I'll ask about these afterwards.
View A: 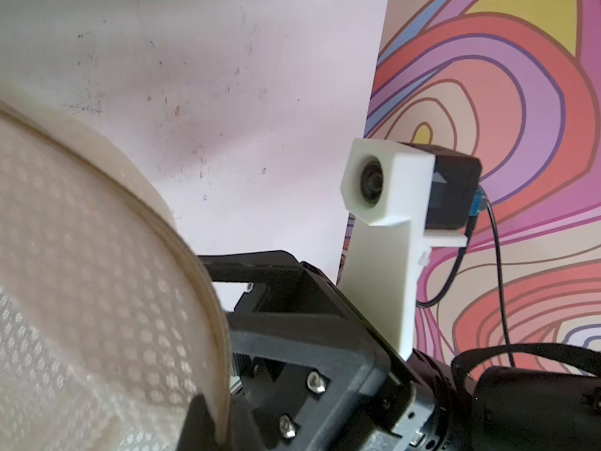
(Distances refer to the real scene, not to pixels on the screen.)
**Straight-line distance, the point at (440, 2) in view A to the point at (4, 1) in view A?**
49.9 centimetres

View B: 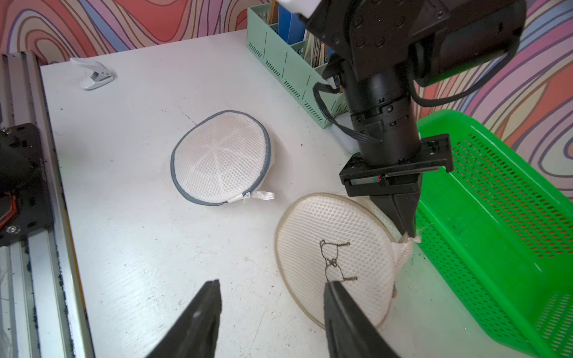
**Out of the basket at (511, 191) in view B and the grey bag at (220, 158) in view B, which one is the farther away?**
the basket

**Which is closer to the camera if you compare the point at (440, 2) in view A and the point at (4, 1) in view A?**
the point at (4, 1) in view A

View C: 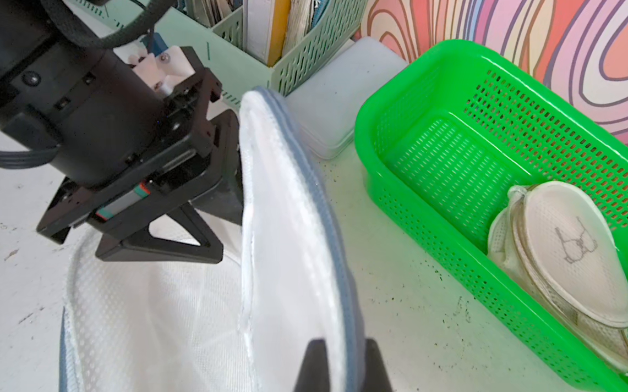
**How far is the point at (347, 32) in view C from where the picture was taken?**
52.9 centimetres

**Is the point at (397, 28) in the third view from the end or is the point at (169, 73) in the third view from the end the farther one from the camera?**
the point at (397, 28) in the third view from the end

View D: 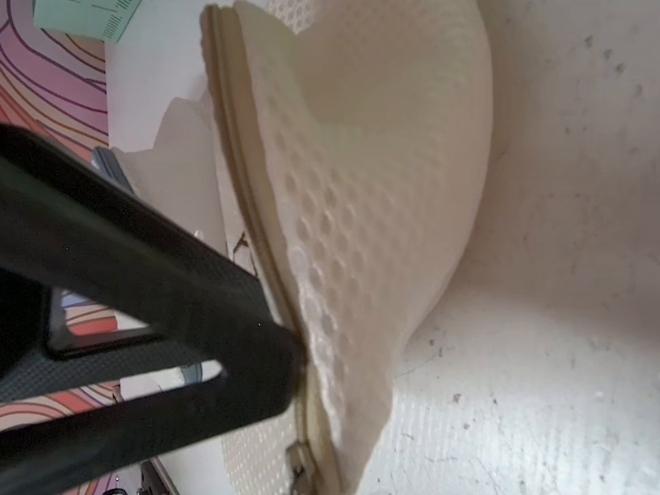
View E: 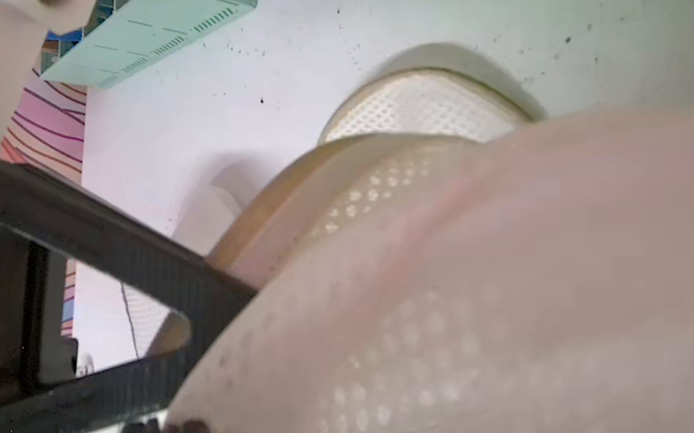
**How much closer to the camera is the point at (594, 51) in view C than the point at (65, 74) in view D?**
21.3 centimetres

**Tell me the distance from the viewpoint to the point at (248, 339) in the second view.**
26.8 centimetres

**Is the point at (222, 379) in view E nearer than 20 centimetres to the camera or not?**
yes

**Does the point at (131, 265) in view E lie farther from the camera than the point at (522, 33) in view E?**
no

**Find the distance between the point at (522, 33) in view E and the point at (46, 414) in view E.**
25.5 centimetres

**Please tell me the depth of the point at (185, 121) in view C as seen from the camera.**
18.1 centimetres

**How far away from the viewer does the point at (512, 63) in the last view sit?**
28.5 centimetres

